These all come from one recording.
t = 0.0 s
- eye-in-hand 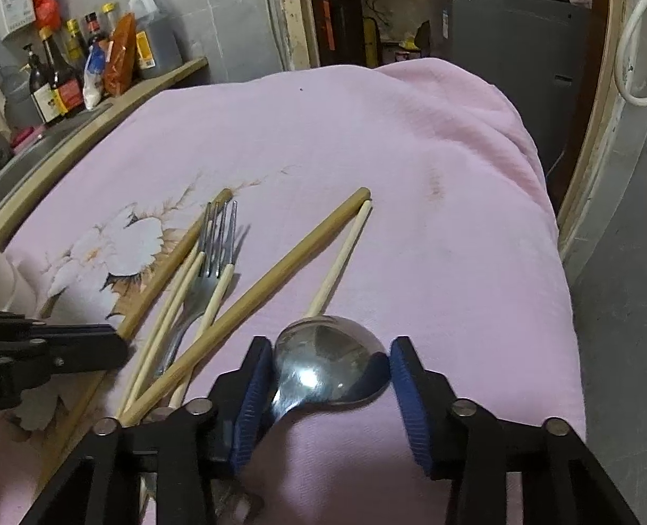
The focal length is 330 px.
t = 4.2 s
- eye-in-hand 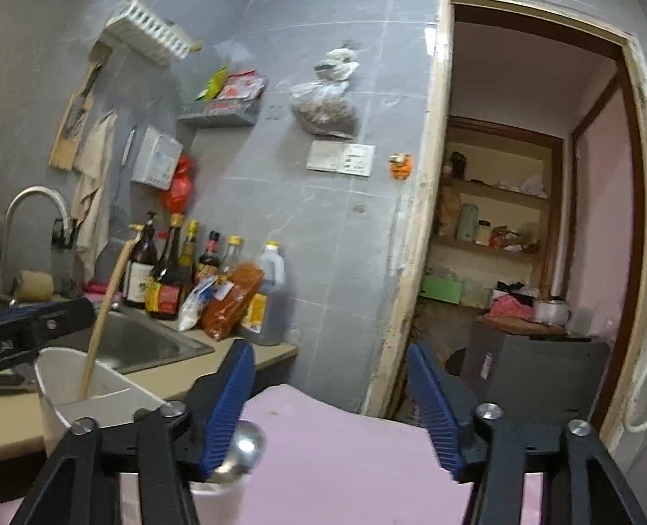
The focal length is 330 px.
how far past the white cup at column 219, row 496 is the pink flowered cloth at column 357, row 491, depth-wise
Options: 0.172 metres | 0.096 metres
0.172 metres
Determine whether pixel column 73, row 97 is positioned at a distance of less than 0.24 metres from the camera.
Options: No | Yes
No
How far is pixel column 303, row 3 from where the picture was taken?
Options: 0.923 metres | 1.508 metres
0.923 metres
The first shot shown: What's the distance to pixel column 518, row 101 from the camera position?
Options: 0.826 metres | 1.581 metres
0.826 metres
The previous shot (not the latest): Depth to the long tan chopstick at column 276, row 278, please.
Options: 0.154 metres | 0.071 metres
0.154 metres
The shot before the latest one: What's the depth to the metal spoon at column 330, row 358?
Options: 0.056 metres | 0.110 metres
0.110 metres
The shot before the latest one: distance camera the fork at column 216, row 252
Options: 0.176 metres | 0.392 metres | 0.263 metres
0.176 metres
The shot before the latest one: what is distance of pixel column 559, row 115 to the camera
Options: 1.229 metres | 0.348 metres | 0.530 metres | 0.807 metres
0.807 metres
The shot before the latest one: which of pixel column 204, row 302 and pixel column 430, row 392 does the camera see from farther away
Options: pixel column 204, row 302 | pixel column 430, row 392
pixel column 204, row 302
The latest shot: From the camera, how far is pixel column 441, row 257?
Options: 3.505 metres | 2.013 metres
2.013 metres
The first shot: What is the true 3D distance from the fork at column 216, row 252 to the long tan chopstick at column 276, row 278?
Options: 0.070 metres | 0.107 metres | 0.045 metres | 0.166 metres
0.045 metres
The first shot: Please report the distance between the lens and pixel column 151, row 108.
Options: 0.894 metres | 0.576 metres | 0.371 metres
0.371 metres
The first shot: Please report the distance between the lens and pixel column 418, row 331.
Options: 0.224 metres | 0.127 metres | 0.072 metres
0.127 metres
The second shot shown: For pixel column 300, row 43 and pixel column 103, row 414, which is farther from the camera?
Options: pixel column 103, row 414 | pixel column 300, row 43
pixel column 300, row 43
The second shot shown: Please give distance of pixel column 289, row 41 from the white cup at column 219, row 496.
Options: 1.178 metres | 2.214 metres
1.178 metres
